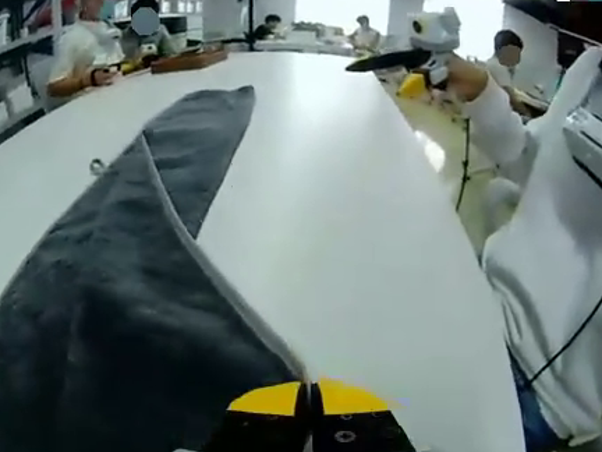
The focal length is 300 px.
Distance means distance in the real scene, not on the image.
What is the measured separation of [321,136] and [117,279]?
0.339 m

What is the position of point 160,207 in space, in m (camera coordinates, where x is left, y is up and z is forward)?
(0.131, 0.020, 0.255)

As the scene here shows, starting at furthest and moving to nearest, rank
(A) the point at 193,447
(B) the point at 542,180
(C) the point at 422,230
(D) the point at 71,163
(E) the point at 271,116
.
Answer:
(E) the point at 271,116 → (D) the point at 71,163 → (B) the point at 542,180 → (C) the point at 422,230 → (A) the point at 193,447

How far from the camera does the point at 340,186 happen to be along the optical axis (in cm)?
31.1

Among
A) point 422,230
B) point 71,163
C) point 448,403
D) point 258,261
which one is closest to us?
point 448,403

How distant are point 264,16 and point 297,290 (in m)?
6.339

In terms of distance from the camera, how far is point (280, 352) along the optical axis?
159 mm

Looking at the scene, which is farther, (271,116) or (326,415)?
(271,116)

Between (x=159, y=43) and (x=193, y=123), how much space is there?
212.8 centimetres

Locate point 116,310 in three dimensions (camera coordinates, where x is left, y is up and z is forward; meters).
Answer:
(0.123, -0.053, 0.163)

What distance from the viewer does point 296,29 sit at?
10.889ft

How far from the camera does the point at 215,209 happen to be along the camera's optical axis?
266mm

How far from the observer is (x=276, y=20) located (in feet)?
13.732

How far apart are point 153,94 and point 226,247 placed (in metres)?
0.711

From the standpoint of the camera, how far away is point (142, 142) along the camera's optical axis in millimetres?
376

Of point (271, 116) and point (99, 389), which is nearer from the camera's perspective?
point (99, 389)

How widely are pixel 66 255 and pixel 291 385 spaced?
229 millimetres

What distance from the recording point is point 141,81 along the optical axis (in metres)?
0.931

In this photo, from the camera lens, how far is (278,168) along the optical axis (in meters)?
0.337

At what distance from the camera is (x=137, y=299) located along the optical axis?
172 millimetres

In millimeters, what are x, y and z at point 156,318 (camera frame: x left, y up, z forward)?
(91, -56, 162)

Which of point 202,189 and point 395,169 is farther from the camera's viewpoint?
point 395,169

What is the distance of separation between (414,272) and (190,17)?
204.39 inches
